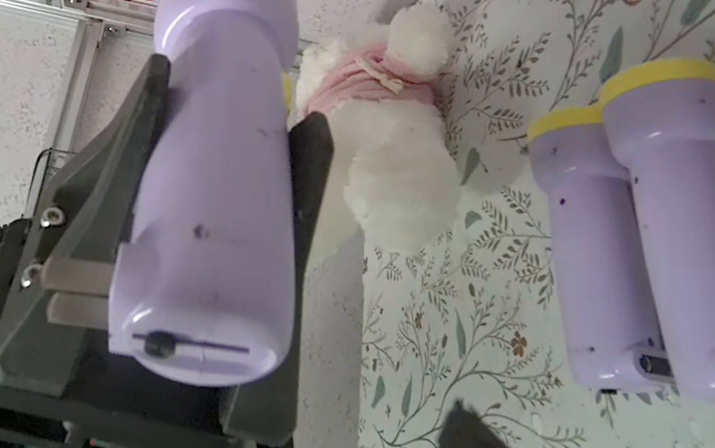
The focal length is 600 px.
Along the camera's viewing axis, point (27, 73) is 0.667 meters out.
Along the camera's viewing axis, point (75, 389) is 0.148 meters out.
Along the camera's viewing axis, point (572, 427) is 0.375 meters out.
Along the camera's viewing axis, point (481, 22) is 0.513 meters out.
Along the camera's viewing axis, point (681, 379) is 0.275 meters out.
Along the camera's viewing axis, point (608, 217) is 0.325 meters out.
